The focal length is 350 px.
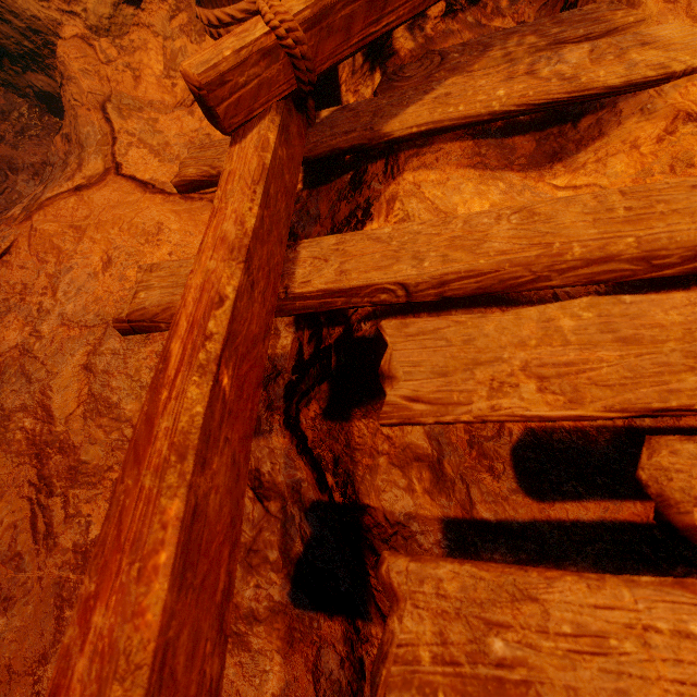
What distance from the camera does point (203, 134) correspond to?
6.93 ft

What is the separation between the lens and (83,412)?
1.40 meters

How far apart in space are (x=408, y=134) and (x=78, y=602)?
1.45m

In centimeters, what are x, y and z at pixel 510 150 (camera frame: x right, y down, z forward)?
(61, -75, 132)

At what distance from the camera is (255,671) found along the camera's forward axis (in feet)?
3.43

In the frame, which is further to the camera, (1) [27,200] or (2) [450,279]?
(1) [27,200]

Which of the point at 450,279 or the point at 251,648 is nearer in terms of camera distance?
the point at 450,279

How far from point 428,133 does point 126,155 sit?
1.83 m

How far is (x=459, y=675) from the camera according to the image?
50cm

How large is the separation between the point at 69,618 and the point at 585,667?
1.45 m

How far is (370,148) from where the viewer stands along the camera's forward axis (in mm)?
1278

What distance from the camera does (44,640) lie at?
1096mm

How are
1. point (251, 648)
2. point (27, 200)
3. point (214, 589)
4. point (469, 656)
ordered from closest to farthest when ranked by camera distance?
point (469, 656) → point (214, 589) → point (251, 648) → point (27, 200)

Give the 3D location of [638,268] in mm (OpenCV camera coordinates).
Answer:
(627, -173, 753)

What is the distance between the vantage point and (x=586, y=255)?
77 centimetres

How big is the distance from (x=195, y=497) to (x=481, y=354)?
23.5 inches

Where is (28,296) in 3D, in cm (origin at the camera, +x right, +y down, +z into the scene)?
(-160, -26, 174)

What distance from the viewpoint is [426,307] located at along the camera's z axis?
1.08 m

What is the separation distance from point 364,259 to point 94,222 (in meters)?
1.75

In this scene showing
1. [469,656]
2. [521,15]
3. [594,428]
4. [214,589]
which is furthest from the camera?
[521,15]

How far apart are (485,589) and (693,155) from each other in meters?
1.25

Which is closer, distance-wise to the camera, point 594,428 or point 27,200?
point 594,428

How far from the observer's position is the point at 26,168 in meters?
2.67
